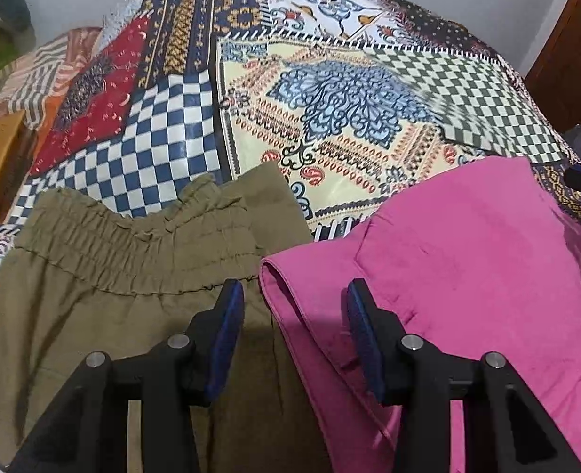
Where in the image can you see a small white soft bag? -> There isn't a small white soft bag in this view.
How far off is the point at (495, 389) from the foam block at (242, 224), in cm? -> I don't see the foam block anywhere in the frame.
